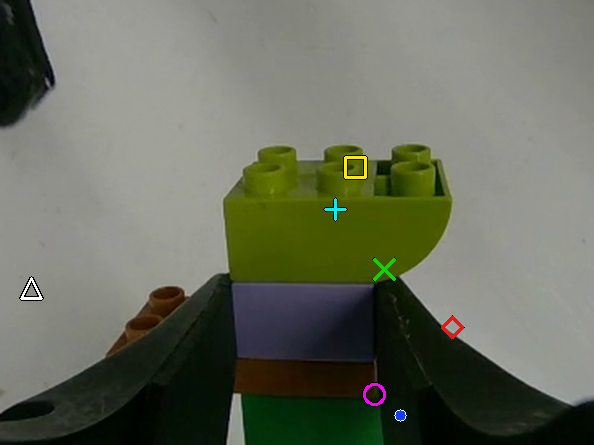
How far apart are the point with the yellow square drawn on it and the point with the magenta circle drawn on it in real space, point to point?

About 5.1 centimetres.

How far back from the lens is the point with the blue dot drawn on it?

That's 9.5 centimetres.

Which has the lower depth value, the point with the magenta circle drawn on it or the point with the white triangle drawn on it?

Going with the point with the magenta circle drawn on it.

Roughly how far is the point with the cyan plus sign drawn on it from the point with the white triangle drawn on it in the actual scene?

Best guess: 26.3 centimetres.

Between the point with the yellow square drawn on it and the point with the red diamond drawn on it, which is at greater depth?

The point with the red diamond drawn on it sits farther back.

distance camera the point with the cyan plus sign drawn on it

It's roughly 13.2 centimetres from the lens.

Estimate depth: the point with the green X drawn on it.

The depth is 13.5 centimetres.

